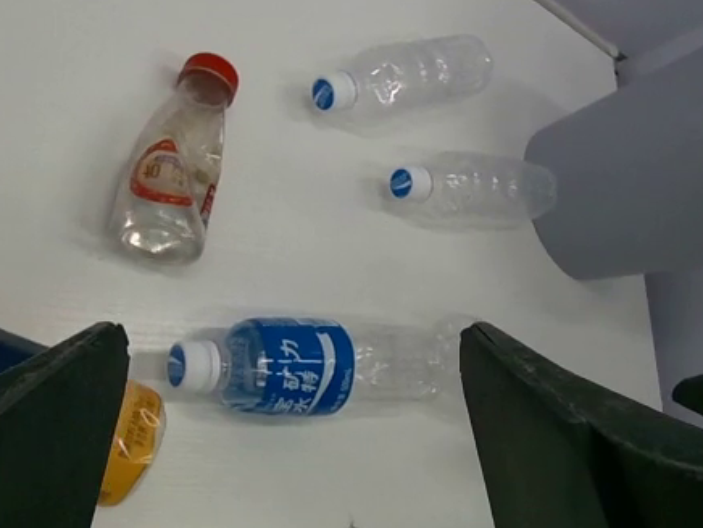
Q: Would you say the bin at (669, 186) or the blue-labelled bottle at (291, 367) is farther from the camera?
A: the bin
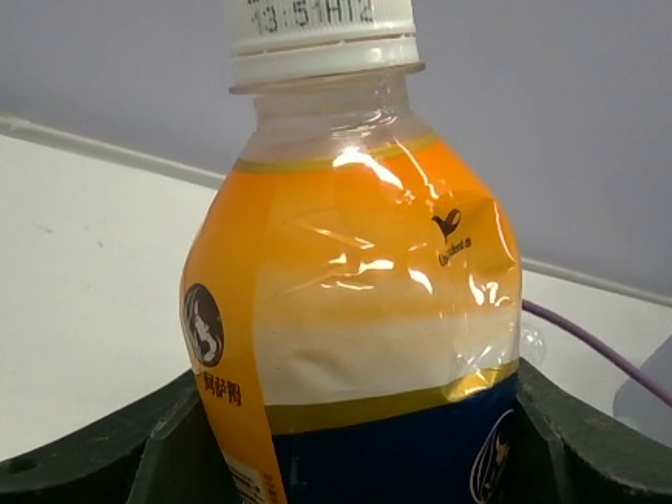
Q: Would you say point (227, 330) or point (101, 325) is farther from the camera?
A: point (101, 325)
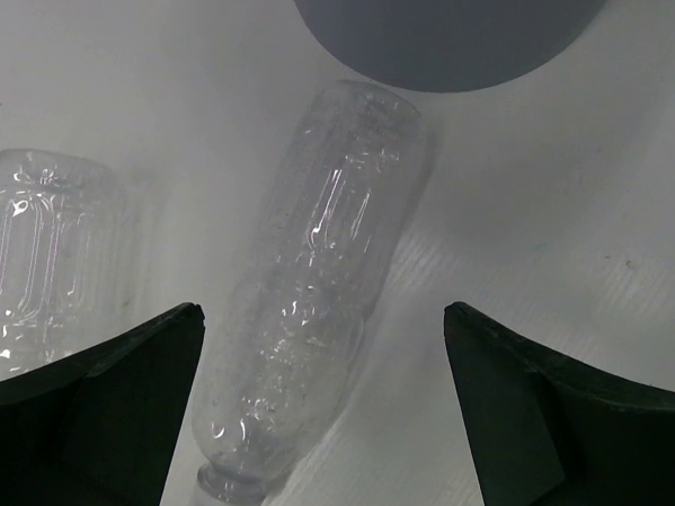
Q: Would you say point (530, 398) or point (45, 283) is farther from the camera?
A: point (45, 283)
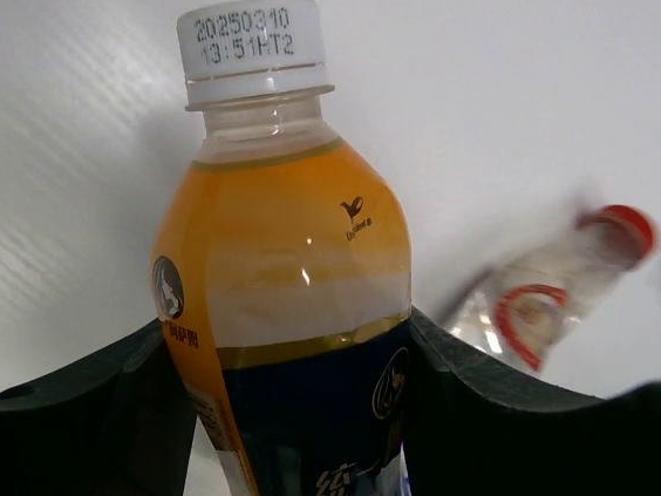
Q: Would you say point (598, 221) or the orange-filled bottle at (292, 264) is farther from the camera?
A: point (598, 221)
